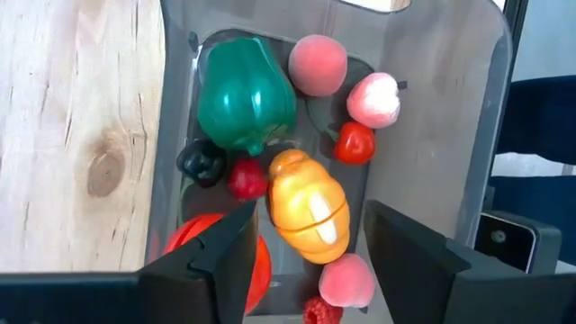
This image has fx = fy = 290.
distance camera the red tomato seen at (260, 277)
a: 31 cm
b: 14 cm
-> b
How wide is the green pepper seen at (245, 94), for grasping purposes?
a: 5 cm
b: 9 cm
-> a
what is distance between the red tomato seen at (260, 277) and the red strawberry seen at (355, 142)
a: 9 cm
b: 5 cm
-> a
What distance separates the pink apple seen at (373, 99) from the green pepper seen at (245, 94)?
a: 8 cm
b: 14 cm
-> a
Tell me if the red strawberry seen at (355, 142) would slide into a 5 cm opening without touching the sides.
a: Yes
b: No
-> a
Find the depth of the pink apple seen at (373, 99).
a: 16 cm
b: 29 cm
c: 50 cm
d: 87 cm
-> a
